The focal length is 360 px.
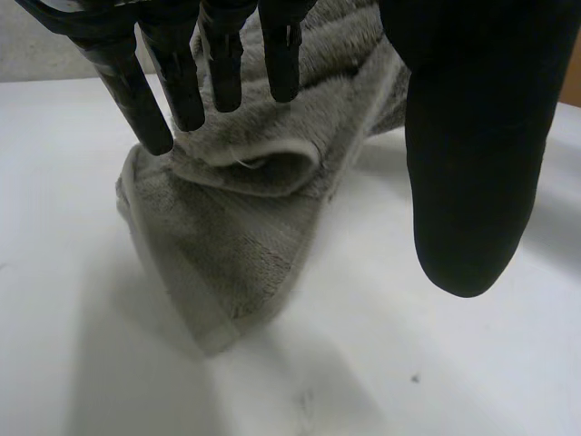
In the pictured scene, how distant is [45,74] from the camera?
58.1 cm

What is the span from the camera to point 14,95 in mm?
514

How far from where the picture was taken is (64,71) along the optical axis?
0.590 m

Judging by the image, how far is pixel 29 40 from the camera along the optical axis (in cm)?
55.2

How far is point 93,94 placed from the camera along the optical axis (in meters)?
0.540

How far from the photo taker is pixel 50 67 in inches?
22.86
